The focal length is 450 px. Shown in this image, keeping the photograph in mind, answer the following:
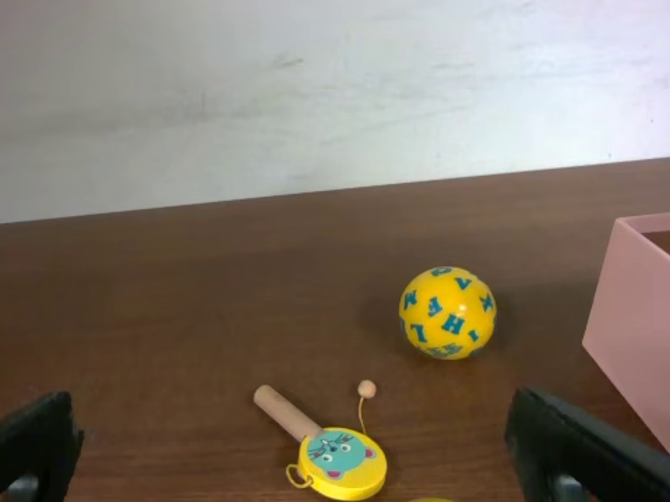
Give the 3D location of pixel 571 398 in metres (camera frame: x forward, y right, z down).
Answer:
(0.309, 0.155, 0.097)

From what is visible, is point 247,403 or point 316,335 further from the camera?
point 316,335

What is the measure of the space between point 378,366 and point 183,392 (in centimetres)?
14.9

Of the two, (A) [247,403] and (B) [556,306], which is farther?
(B) [556,306]

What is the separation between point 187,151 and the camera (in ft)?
1.994

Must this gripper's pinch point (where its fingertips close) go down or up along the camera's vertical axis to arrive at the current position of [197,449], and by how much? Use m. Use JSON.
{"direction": "down", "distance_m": 0.098}

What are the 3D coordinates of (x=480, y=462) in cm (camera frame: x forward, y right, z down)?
(27.2, 8.5, 12.5)

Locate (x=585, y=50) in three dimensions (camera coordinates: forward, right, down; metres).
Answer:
(0.577, 0.306, -0.246)

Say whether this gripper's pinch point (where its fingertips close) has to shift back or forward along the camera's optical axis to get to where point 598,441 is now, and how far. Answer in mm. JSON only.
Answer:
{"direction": "back", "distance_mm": 22}

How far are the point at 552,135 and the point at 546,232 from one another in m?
0.194

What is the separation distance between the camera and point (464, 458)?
27.6cm

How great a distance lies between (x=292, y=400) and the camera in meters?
0.322

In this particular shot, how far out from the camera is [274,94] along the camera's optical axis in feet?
1.906

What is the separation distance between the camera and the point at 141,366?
0.364 m

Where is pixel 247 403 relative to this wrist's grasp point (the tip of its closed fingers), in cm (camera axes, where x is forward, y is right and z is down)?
(22.8, -5.5, 7.7)

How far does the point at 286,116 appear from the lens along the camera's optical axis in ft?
1.952

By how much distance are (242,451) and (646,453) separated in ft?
0.869

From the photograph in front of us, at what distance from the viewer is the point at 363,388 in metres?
0.319

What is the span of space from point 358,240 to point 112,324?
0.270 m

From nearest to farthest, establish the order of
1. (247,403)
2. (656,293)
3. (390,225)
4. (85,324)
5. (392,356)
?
(656,293) → (247,403) → (392,356) → (85,324) → (390,225)

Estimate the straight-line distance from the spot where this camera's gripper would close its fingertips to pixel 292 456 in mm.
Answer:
212

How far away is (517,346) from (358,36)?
406 millimetres

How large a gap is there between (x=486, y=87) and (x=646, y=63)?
0.194 metres

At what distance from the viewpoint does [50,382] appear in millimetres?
353

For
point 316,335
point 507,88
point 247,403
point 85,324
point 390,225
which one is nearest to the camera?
point 247,403

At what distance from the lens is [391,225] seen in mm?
538

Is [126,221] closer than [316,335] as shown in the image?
No
